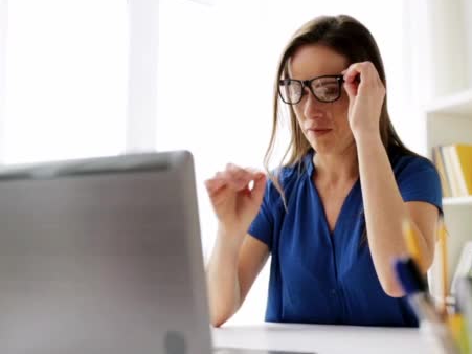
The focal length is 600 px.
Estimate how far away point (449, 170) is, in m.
2.80
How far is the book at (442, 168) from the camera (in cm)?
283.4
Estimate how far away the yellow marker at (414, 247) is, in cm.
45.2
